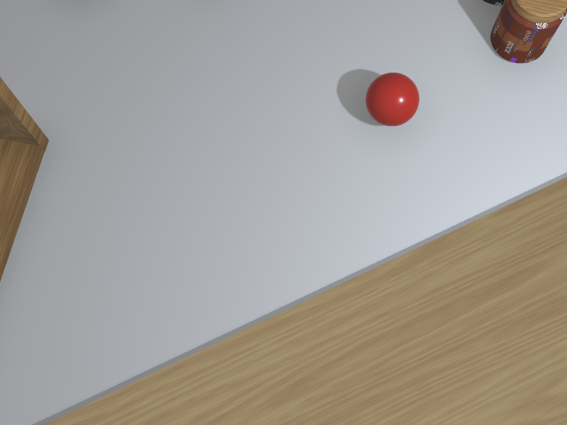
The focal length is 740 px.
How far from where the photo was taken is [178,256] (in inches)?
30.02

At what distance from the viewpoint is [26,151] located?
31.03 inches

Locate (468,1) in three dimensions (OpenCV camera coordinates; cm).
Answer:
(21.4, -24.5, 85.4)

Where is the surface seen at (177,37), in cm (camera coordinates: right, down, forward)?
(-12.1, -20.1, 84.6)

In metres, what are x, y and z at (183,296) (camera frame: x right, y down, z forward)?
(-0.101, 0.085, 0.749)

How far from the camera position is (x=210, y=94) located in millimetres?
822

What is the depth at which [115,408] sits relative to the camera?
1578 millimetres

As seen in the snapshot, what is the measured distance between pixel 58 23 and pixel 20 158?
6.99 inches

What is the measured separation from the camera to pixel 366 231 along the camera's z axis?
767 mm

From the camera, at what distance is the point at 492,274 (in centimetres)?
165.7

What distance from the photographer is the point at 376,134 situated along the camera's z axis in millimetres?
803

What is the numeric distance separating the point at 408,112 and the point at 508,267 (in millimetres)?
998

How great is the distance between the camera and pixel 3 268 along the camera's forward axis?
2.487ft

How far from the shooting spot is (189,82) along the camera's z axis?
827mm
